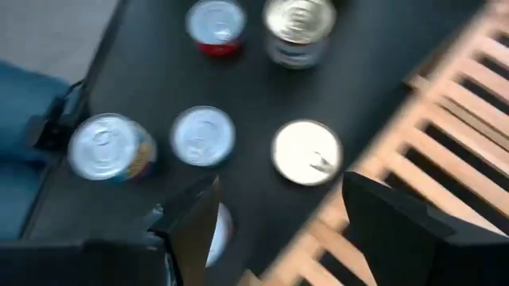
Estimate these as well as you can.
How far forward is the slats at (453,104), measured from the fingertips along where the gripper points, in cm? About 11.6 cm, forward only.
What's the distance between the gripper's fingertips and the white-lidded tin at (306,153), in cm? Around 23.7 cm, I'd say.
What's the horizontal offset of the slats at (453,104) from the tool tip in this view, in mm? 156 mm right, more or less.
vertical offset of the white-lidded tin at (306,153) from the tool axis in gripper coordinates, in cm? Move 7.6 cm down.
